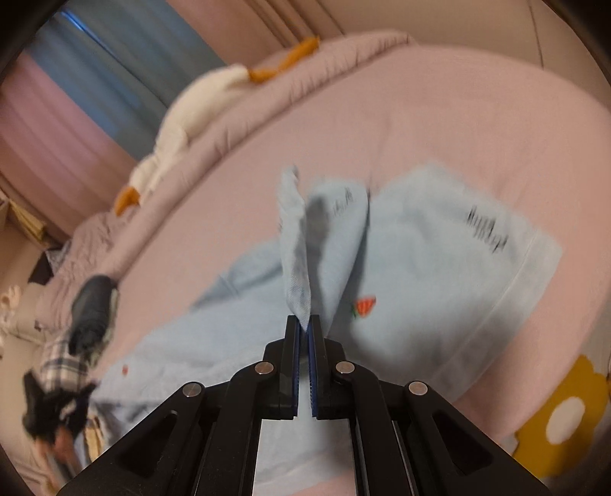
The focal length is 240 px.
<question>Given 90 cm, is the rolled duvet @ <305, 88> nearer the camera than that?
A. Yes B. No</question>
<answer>A.</answer>
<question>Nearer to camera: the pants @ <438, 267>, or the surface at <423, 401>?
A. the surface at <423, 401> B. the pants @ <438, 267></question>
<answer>A.</answer>
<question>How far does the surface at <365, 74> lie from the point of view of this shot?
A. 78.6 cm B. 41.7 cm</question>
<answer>B.</answer>
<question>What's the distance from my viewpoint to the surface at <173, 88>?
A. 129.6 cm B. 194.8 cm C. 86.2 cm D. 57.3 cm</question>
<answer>C.</answer>
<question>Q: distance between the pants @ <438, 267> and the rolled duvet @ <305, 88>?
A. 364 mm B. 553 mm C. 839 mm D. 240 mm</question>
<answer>B.</answer>
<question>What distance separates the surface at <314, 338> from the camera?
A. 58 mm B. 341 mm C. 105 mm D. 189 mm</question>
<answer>C.</answer>
